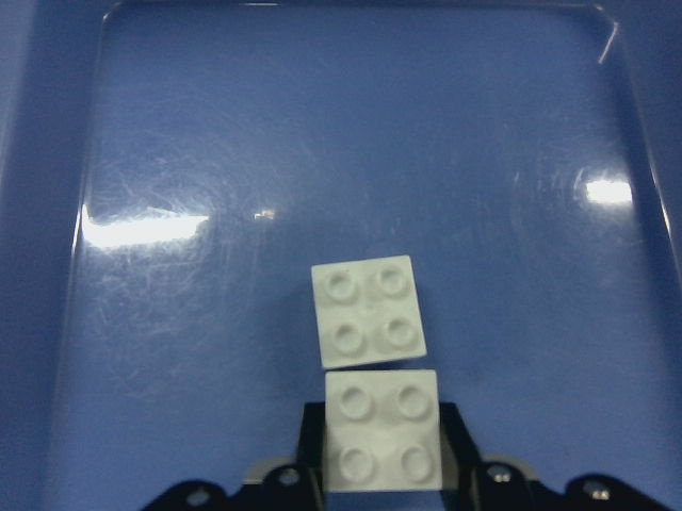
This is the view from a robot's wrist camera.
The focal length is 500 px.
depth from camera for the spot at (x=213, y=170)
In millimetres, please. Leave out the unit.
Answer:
184
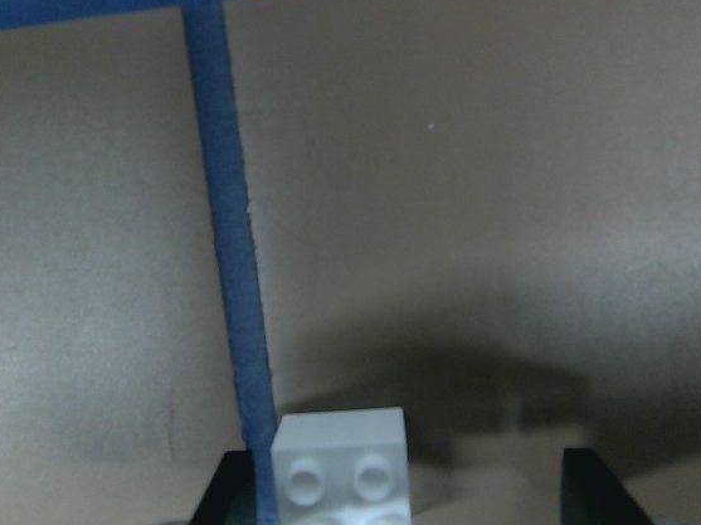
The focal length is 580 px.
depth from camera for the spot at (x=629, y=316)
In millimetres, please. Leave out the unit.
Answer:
150
